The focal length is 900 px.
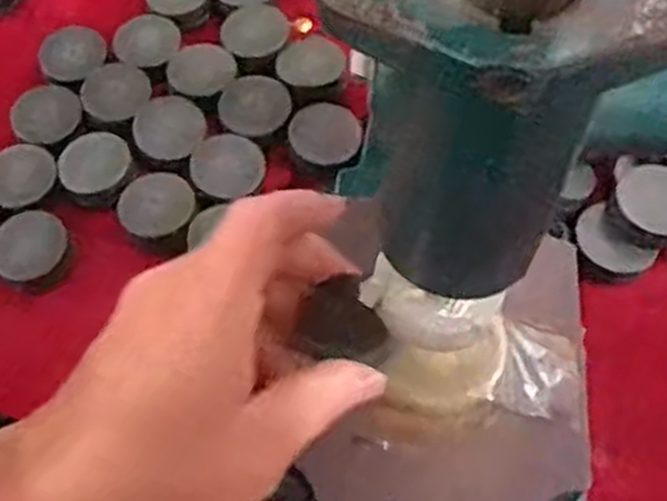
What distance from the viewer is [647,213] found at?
0.379 meters

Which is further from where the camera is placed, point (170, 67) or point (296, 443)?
point (170, 67)

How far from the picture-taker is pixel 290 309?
31.3 centimetres

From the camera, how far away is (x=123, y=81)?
0.413 meters

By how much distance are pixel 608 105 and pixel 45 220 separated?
0.257 m

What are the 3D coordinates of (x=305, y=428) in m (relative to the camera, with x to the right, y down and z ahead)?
(-0.010, 0.053, 0.278)

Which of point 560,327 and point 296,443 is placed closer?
point 296,443

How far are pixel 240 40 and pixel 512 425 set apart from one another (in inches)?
8.52

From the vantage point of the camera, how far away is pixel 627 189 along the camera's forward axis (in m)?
0.386

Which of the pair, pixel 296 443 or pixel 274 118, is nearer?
pixel 296 443

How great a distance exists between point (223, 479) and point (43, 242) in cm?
16.2

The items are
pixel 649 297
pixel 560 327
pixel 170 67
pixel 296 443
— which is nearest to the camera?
pixel 296 443

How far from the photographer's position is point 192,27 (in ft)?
1.408

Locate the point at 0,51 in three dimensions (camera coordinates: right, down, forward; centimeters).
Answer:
(-17.5, -10.4, 44.8)

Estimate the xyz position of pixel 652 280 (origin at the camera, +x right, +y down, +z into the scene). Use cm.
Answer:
(12.7, 1.1, 38.0)

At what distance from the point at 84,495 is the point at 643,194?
10.05 inches

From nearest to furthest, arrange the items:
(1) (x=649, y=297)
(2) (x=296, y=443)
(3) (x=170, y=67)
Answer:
(2) (x=296, y=443) < (1) (x=649, y=297) < (3) (x=170, y=67)

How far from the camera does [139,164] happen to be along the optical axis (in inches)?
15.43

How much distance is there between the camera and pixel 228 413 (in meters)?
0.259

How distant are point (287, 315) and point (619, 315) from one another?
0.144 metres

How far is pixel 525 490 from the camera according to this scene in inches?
12.69

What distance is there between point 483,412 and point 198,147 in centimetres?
16.7

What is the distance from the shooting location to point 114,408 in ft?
0.820
